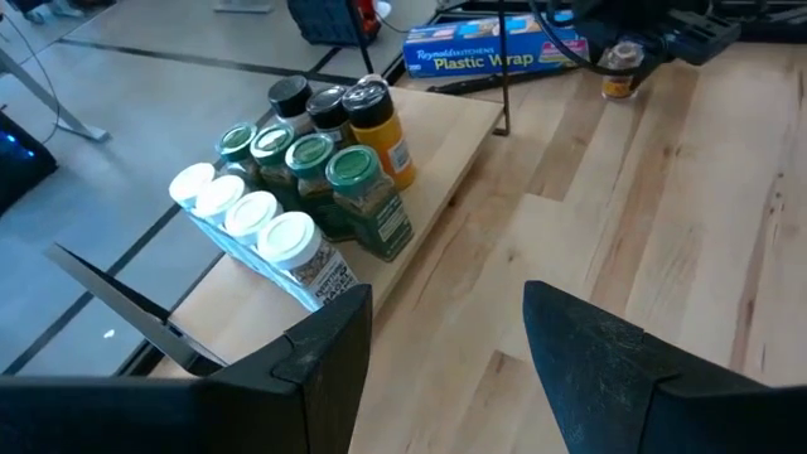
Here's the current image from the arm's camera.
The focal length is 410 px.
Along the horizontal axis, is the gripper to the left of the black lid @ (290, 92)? no
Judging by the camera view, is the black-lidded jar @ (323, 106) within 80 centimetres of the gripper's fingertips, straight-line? yes
